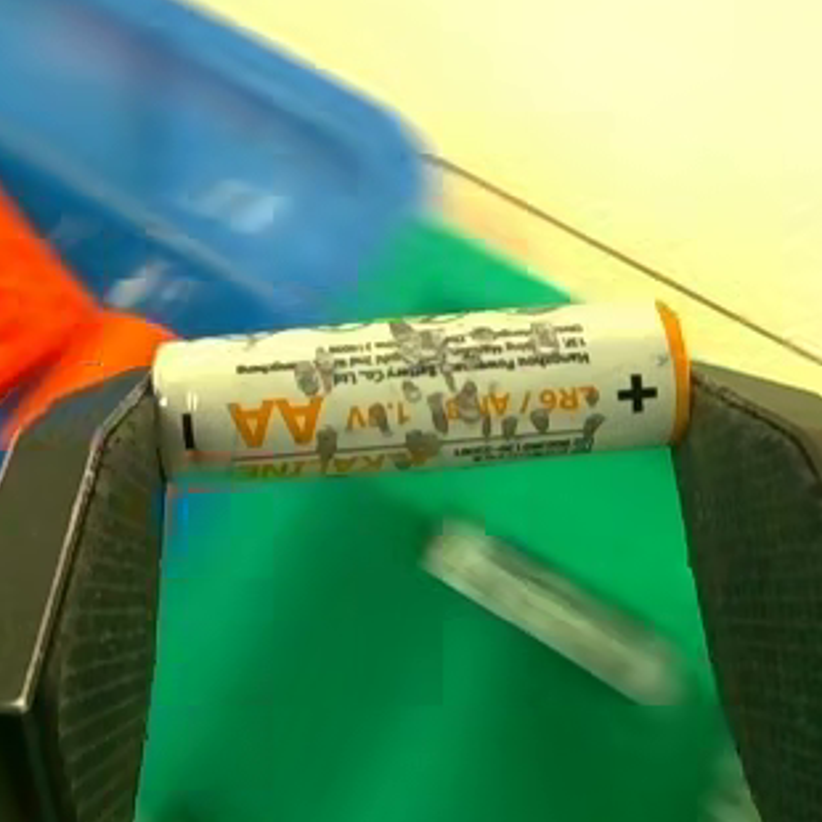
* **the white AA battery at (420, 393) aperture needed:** 1.3cm
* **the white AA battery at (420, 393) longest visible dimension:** 4.7cm
